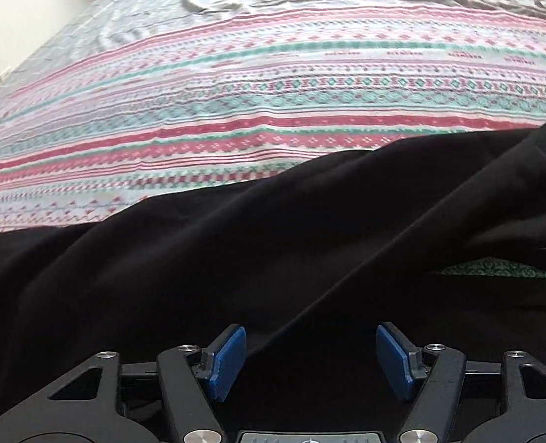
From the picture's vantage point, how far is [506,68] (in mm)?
305

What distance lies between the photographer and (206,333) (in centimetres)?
16.4

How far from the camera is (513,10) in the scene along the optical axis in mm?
414

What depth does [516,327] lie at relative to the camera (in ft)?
0.427

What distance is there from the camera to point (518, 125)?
0.810 ft

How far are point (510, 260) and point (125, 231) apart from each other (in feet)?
0.712

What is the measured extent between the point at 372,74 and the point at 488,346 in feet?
0.912

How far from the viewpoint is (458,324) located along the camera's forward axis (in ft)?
0.456

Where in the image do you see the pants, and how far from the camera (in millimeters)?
(312, 238), 174 millimeters

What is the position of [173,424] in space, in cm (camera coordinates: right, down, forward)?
(-2.0, 3.7, 6.0)

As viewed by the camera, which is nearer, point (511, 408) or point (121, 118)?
point (511, 408)

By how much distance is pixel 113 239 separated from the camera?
222mm

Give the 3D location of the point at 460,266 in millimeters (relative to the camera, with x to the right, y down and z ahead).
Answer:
(85, 20, 154)

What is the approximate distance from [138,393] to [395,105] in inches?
11.15

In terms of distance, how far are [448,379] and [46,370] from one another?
20.6 centimetres

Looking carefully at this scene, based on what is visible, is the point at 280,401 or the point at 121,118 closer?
the point at 280,401

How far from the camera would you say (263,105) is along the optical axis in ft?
1.061

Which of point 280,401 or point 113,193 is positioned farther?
point 113,193
